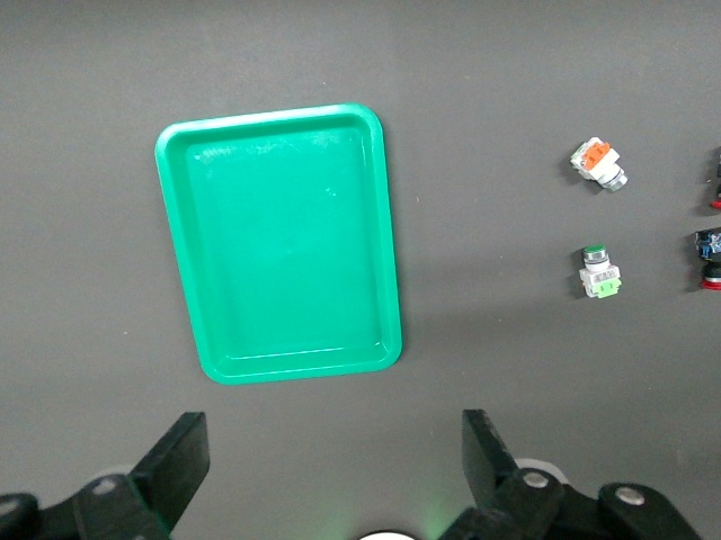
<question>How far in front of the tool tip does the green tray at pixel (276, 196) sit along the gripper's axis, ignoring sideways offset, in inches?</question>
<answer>15.2 in</answer>
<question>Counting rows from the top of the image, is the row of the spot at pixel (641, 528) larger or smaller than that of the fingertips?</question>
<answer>Larger</answer>
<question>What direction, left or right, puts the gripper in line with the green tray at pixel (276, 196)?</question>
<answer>Left</answer>
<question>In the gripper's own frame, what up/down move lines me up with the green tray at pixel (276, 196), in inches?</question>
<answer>Up: 5.0 in</answer>
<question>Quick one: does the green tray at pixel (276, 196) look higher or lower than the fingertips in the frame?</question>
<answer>Higher</answer>
